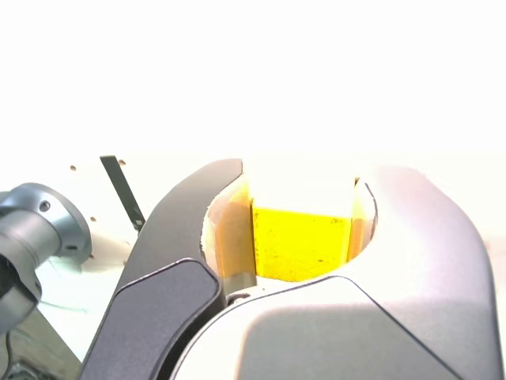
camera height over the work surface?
Approximately 0.227 m
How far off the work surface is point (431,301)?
Approximately 0.184 m
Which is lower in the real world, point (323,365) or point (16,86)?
Point (16,86)
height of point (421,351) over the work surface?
Approximately 0.193 m
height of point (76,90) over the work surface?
Approximately 0.000 m
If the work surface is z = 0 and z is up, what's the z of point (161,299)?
Approximately 0.190 m
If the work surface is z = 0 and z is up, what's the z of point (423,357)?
Approximately 0.194 m
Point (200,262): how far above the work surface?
Approximately 0.179 m
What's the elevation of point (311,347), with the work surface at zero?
Approximately 0.196 m
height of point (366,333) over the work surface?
Approximately 0.192 m
